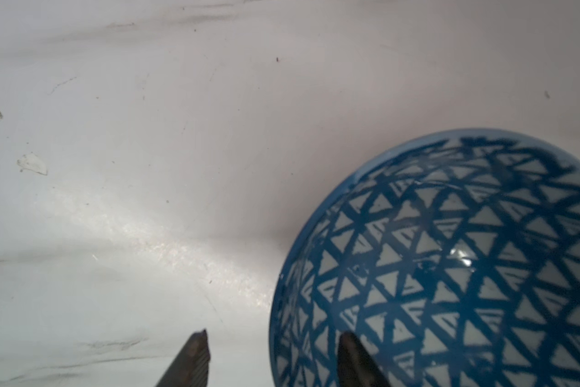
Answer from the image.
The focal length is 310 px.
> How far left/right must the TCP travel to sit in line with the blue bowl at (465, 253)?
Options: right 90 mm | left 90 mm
right 90 mm
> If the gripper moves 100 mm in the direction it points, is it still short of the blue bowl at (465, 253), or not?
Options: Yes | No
No
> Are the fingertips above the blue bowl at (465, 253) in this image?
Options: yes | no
no
